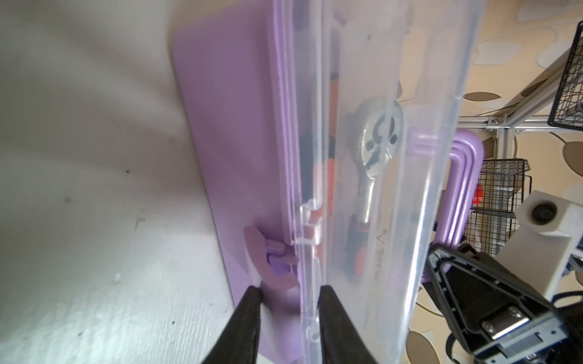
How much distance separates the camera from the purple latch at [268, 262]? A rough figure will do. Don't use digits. one hundred two millimetres
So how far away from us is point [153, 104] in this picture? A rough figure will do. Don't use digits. one hundred two millimetres
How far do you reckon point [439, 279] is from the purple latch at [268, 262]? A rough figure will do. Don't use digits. one hundred fifty-two millimetres
